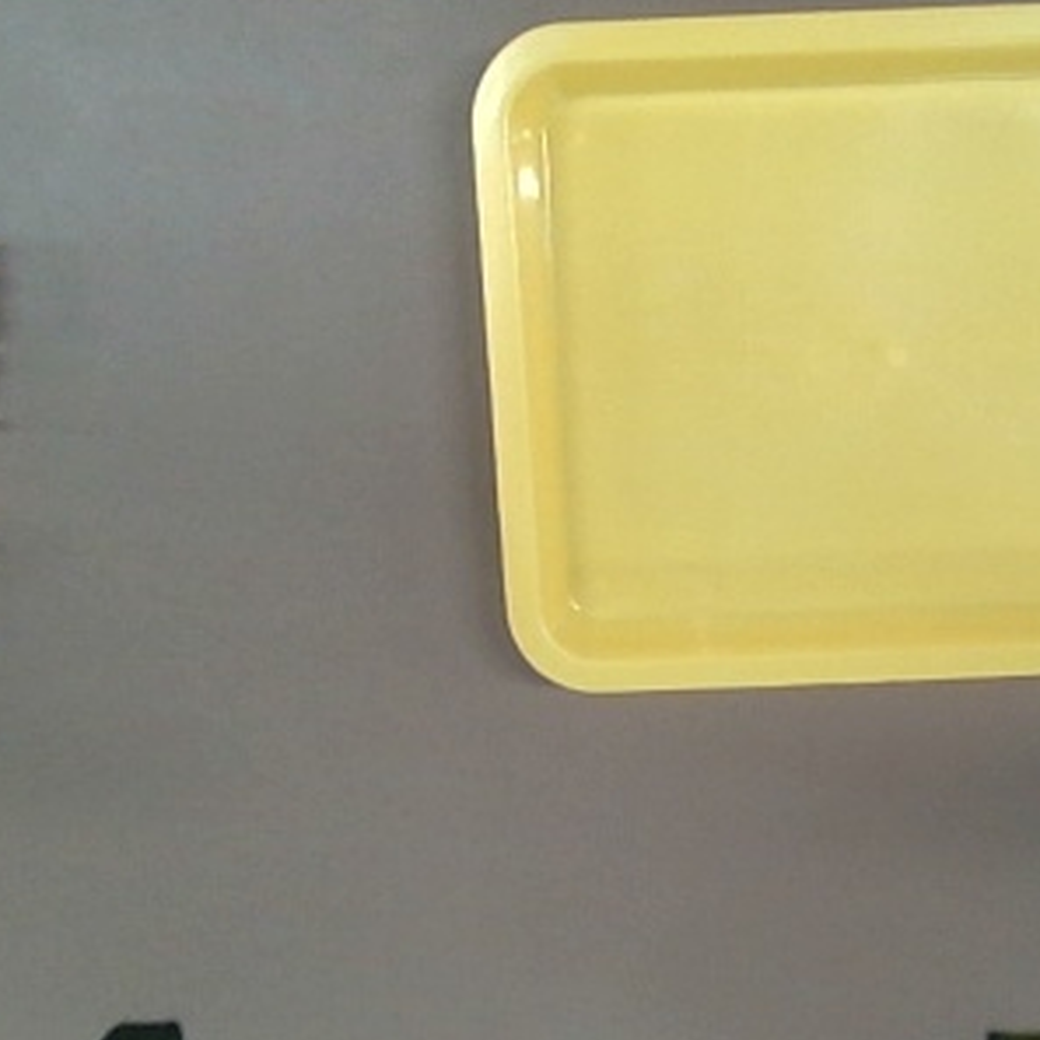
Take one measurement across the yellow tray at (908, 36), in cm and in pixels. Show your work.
True size ≈ 26.9 cm
Edges: (901, 8), (930, 680)
Apparent size = sqrt((930 - 901)^2 + (680 - 8)^2) = 673 px
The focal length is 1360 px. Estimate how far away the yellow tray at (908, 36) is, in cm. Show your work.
Depth = focal length * true size / apparent size = 1360 * 26.9 / 673 = 54.4 cm
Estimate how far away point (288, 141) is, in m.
0.546
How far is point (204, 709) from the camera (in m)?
0.596
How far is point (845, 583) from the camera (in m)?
0.586
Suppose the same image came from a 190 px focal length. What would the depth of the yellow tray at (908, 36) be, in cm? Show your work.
Depth = focal length * true size / apparent size = 190 * 26.9 / 673 = 7.6 cm
